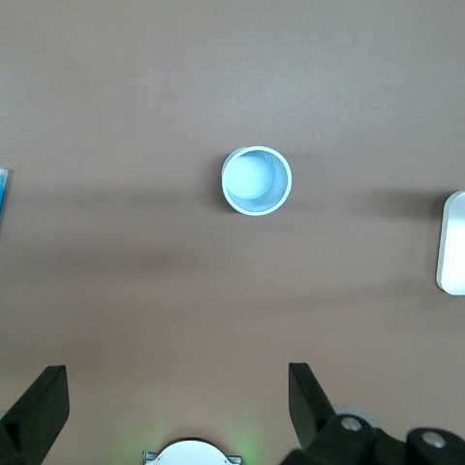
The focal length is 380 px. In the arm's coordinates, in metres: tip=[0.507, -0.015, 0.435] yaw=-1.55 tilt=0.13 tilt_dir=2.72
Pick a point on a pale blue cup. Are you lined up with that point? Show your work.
Pale blue cup: at (258, 181)
Where the gripper would land: (209, 206)
Gap right in the image ≈ 0.074 m
Gap up in the image ≈ 0.039 m
Image right, in the arm's axes = (cos(yaw), sin(yaw)) = (cos(-1.55), sin(-1.55)) = (0.021, -1.000)
Image up, in the arm's axes = (-sin(yaw), cos(yaw)) = (1.000, 0.021)
Move = gap right × image right + gap up × image up = 0.074 × (0.021, -1.000) + 0.039 × (1.000, 0.021) = (0.041, -0.073) m
New position = tip + move = (0.507, -0.015) + (0.041, -0.073) = (0.548, -0.088) m
Distance to move = √(0.041² + (-0.073)²) = 0.084 m
Lined up (within 0.02 m)? 0.084 ≥ 0.02, so no
